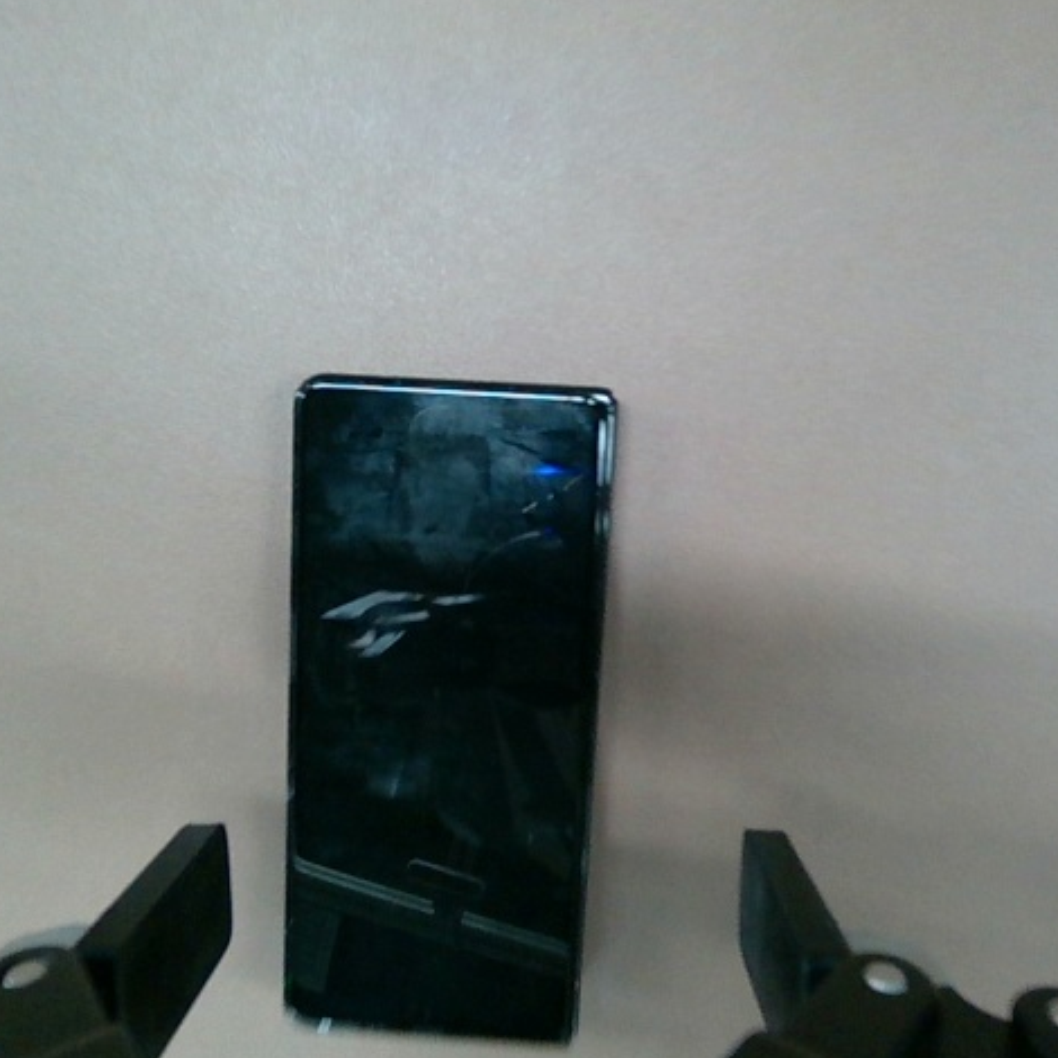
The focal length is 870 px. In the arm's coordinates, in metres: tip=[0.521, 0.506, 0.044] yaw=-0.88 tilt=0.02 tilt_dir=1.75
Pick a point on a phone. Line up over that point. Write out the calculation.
Phone: pixel (451, 498)
Where the gripper would land: (503, 784)
Offset right in the picture ≈ -0.010 m
Offset up in the picture ≈ 0.064 m
Picture right, in the arm's axes = (cos(yaw), sin(yaw)) = (cos(-0.88), sin(-0.88)) = (0.637, -0.771)
Picture up, in the arm's axes = (-sin(yaw), cos(yaw)) = (0.771, 0.637)
Move = offset right × picture right + offset up × picture up = -0.010 × (0.637, -0.771) + 0.064 × (0.771, 0.637) = (0.043, 0.048) m
New position = tip + move = (0.521, 0.506) + (0.043, 0.048) = (0.564, 0.554) m
Distance to move = √(0.043² + 0.048²) = 0.064 m
Lined up already (within 0.02 m)? 0.064 ≥ 0.02, so no
